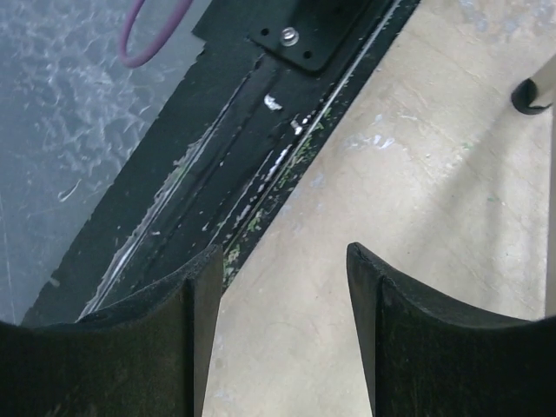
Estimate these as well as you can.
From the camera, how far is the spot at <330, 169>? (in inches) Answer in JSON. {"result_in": 9.8}
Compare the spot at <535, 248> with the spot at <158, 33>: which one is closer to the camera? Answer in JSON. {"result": "spot at <535, 248>"}
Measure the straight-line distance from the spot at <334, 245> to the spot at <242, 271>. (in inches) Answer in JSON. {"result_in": 2.8}
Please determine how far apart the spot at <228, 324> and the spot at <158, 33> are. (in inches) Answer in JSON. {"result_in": 9.7}
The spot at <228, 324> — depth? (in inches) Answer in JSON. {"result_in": 9.9}
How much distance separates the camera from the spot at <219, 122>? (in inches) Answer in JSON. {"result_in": 10.5}
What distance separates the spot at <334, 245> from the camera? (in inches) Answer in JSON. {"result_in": 9.5}
